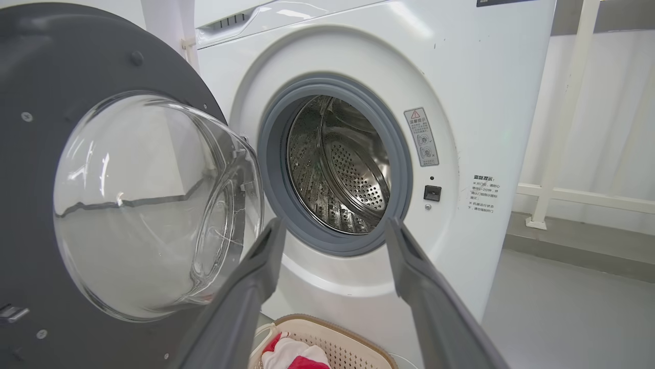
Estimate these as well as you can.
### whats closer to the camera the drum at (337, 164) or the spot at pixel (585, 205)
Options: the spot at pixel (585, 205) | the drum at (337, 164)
the drum at (337, 164)

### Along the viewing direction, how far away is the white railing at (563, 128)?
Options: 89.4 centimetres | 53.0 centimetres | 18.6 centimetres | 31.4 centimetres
89.4 centimetres

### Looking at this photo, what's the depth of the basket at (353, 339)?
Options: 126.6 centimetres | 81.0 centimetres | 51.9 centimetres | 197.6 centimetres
51.9 centimetres

